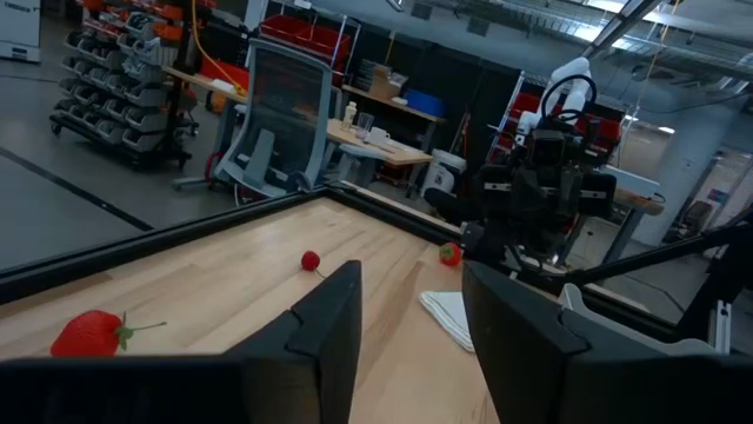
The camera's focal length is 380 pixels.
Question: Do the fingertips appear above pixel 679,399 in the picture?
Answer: Yes.

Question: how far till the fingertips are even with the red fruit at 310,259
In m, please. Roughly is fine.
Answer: Approximately 0.36m.

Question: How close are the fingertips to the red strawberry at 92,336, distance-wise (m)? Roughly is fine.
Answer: About 0.27m from the red strawberry at 92,336.

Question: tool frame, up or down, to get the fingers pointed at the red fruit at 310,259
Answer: Move down.

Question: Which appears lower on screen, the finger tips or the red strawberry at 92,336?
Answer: The red strawberry at 92,336 is lower in the image.

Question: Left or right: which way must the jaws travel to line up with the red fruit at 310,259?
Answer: Should be left.

